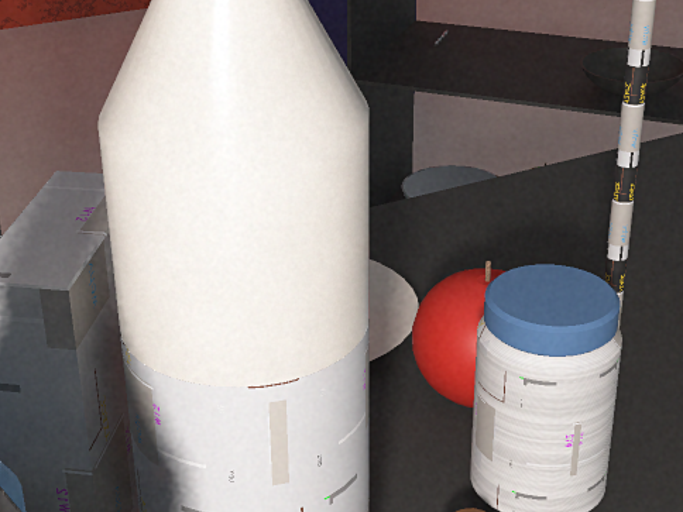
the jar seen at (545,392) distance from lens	0.553 m.
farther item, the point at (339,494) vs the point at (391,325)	The point at (391,325).
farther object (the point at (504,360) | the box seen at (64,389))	The point at (504,360).
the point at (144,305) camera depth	0.416 m.
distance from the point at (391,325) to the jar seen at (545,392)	0.182 m.
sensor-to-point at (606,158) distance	0.948 m.
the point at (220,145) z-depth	0.381 m.
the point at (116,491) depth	0.491 m.
